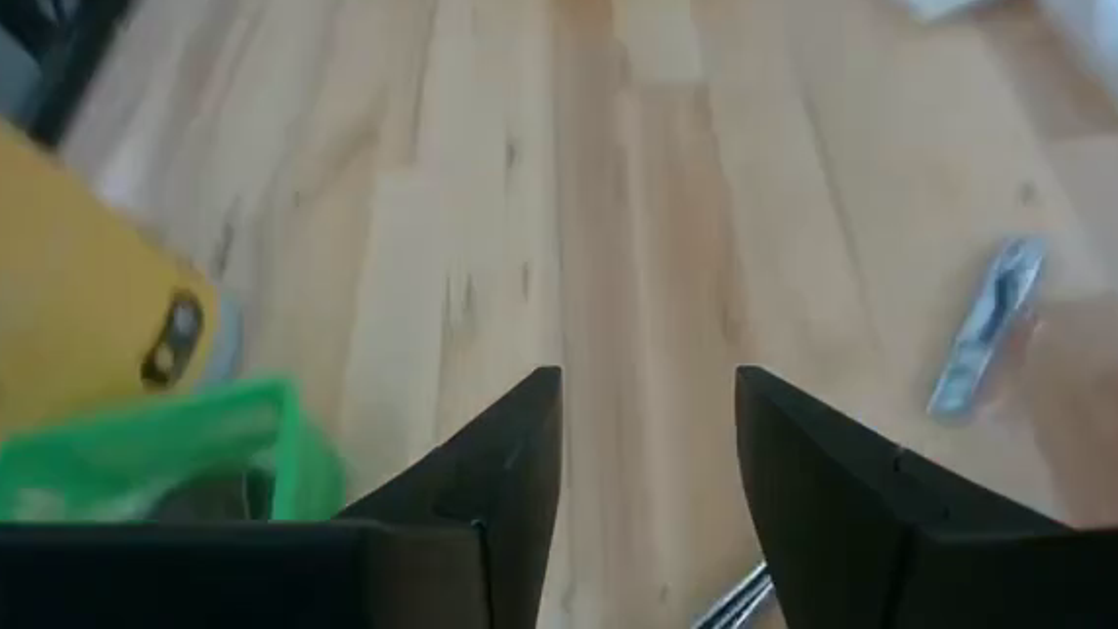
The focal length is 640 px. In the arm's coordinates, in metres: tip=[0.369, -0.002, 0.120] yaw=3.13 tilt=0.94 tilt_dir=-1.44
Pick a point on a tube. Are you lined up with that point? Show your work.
Tube: pixel (988, 325)
Going straight down, the gripper lands at: (706, 542)
Error right in the image ≈ 0.108 m
Error up in the image ≈ 0.069 m
Image right, in the arm's axes = (cos(yaw), sin(yaw)) = (cos(3.13), sin(3.13)) = (-1.000, 0.012)
Image up, in the arm's axes = (-sin(yaw), cos(yaw)) = (-0.012, -1.000)
Move = error right × image right + error up × image up = 0.108 × (-1.000, 0.012) + 0.069 × (-0.012, -1.000) = (-0.109, -0.068) m
Goal = tip + move = (0.369, -0.002) + (-0.109, -0.068) = (0.260, -0.070) m
Distance to move = √((-0.109)² + (-0.068)²) = 0.128 m
Lined up (within 0.02 m)? 0.128 ≥ 0.02, so no
